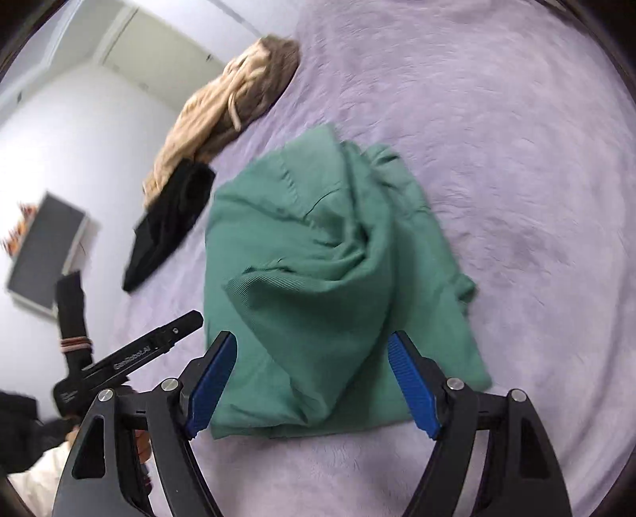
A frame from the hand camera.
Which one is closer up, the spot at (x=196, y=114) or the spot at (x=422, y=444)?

The spot at (x=422, y=444) is closest.

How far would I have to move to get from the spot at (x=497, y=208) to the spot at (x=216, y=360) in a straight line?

Somewhere around 0.242 m.

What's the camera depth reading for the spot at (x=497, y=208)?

The depth is 0.171 m.

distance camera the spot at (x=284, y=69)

Somewhere near 0.465 m.

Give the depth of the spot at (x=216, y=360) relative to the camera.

It's about 0.088 m away.

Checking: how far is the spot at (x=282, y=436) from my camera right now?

I'd say 0.205 m.

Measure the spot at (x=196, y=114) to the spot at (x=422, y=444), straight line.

It comes to 0.854 m.

